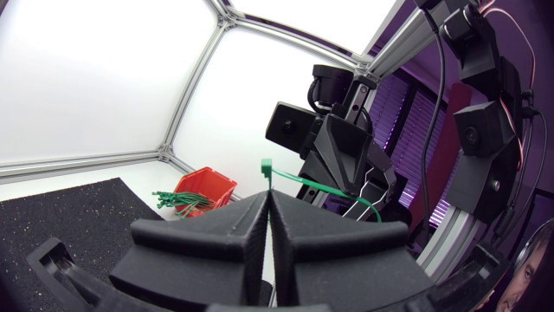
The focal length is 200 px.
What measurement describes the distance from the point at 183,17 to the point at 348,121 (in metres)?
0.76

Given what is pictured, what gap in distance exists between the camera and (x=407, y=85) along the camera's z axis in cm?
219.2

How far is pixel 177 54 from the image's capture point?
0.70m

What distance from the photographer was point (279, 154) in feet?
2.67

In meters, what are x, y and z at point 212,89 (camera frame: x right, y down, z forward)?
(-0.260, -0.238, 0.857)

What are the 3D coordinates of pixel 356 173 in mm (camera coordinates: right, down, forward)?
(62, 23, 129)

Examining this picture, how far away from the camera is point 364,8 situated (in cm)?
40.5

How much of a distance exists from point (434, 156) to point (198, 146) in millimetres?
2472

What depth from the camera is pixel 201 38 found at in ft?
2.54

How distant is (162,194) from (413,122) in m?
2.86

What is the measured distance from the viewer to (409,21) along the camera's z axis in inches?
12.34

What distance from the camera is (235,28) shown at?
829 mm

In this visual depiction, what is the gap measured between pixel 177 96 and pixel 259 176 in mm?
528

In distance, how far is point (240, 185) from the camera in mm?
848

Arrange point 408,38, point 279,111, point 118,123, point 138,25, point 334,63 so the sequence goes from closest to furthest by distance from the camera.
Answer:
point 279,111 → point 408,38 → point 138,25 → point 118,123 → point 334,63

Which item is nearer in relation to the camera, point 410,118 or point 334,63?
point 334,63

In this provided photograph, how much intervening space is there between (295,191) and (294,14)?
27.94 inches

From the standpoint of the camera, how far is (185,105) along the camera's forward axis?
86.8 centimetres

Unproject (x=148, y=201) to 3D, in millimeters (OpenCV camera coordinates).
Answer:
(-386, 193, 524)

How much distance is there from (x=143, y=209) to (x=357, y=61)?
3.092 feet

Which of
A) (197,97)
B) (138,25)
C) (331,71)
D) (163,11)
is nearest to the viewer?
(331,71)

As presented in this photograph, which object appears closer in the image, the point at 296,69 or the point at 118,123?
the point at 118,123
